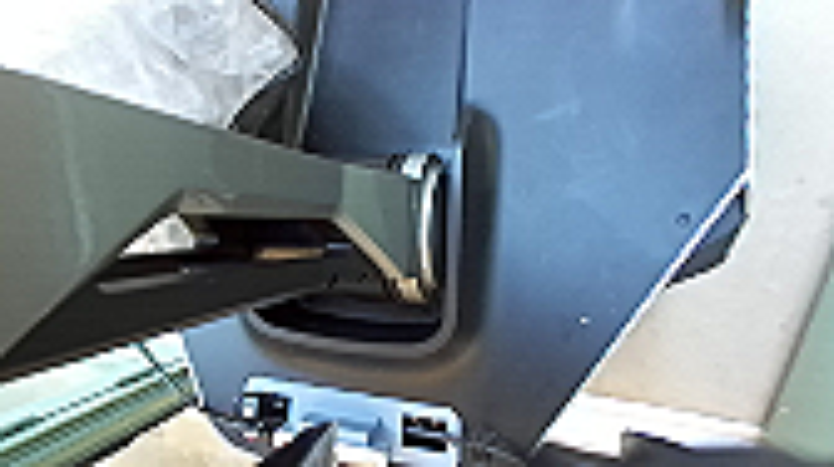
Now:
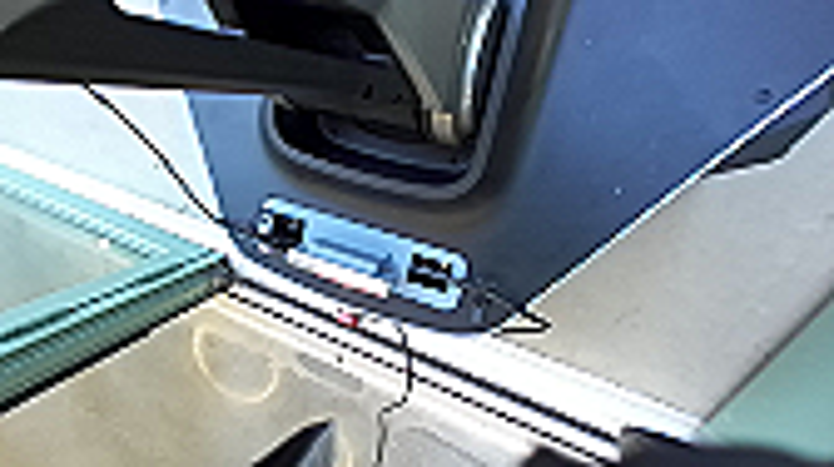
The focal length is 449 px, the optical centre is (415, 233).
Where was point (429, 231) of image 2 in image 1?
[415, 388]
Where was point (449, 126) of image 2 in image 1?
[415, 288]
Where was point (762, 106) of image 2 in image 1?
[685, 229]
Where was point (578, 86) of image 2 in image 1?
[524, 233]
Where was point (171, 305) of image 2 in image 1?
out of view
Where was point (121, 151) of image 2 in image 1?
hidden
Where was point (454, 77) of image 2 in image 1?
[410, 248]
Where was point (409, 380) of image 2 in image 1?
out of view
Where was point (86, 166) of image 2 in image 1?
hidden
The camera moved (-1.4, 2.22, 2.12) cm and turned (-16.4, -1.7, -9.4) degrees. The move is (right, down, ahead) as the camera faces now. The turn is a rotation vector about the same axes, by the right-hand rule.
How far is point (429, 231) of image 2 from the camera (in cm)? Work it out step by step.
In image 1: (415, 388)
Lens distortion: small
Without the rotation = (415, 388) rotated by (16.4, 1.7, 9.4) degrees = (414, 253)
Shift in y = 253 - 231 = 22 px
Pixels from centre = 253 - 233 = 20 px
Depth = (focal length × move down - pixels from centre × move ahead) / shift = (449 × 2.22 - 20 × 2.12) / 22 = (996.78 - 42.4) / 22 = 954.38 / 22 = 43.4 cm
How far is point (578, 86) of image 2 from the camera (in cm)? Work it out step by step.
In image 1: (524, 233)
Lens distortion: small
Without the rotation = (524, 233) rotated by (16.4, 1.7, 9.4) degrees = (552, 121)
Shift in y = 121 - 86 = 35 px
Pixels from centre = 121 - 233 = -112 px
Depth = (focal length × move down - pixels from centre × move ahead) / shift = (449 × 2.22 - (-112) × 2.12) / 35 = (996.78 - (-237.44)) / 35 = 1234.22 / 35 = 35.3 cm
